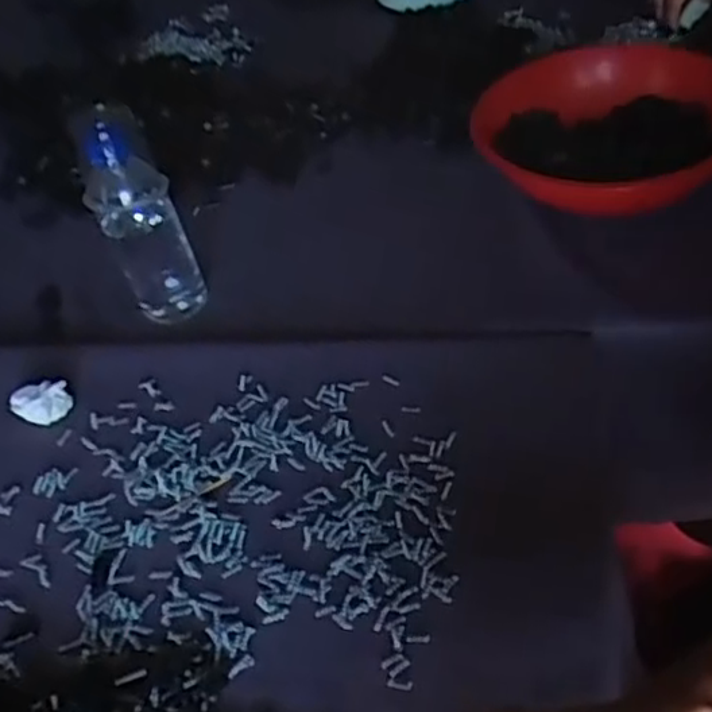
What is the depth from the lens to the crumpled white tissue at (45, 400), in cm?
62.5
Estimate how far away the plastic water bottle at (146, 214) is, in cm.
68.9
